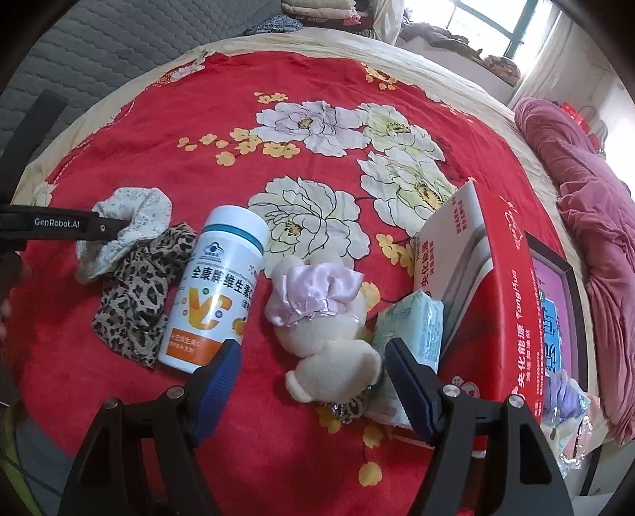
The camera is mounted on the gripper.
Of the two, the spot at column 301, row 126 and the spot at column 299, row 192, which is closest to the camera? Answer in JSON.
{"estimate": "spot at column 299, row 192"}
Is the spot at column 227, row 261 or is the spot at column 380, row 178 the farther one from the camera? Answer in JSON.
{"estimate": "spot at column 380, row 178"}
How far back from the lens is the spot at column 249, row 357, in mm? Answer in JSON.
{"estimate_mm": 148}
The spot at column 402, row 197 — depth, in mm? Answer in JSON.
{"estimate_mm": 231}
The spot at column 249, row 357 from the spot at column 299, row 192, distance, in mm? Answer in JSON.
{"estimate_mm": 148}
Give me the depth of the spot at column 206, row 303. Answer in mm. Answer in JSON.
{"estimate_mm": 123}
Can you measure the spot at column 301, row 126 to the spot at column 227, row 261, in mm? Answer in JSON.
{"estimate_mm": 240}
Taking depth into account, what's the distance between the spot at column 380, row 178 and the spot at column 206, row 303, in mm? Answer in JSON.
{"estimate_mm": 211}
